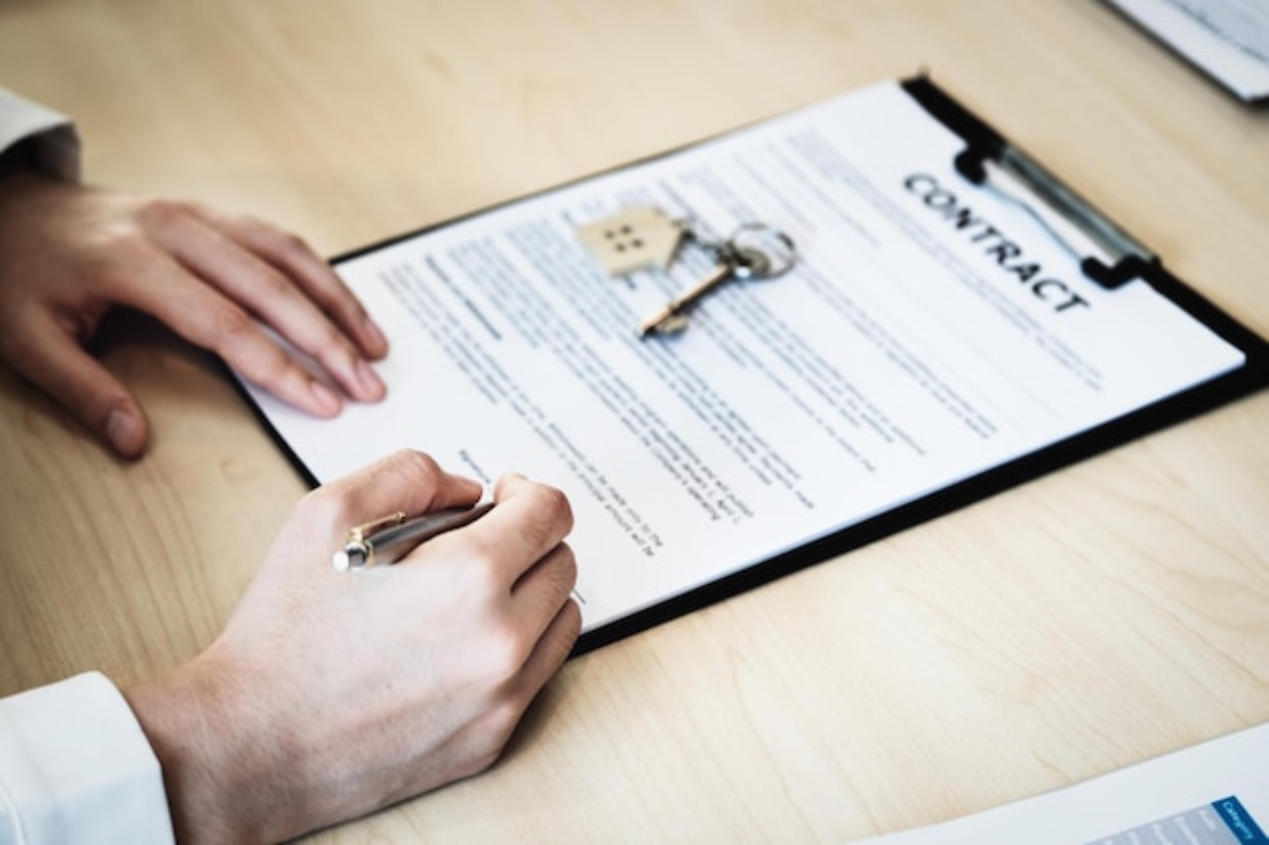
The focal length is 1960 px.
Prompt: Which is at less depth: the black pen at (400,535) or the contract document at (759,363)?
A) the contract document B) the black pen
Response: B)

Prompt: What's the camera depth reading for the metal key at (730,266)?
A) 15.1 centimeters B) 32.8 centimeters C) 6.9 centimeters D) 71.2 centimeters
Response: D)

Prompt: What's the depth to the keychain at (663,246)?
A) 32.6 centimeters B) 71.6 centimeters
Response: B)

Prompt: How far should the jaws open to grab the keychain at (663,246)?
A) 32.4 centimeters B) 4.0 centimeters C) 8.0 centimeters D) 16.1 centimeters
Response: B)

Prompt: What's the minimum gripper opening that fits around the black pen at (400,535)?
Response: 1.2 centimeters

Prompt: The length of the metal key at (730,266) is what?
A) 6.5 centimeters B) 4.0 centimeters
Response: A)

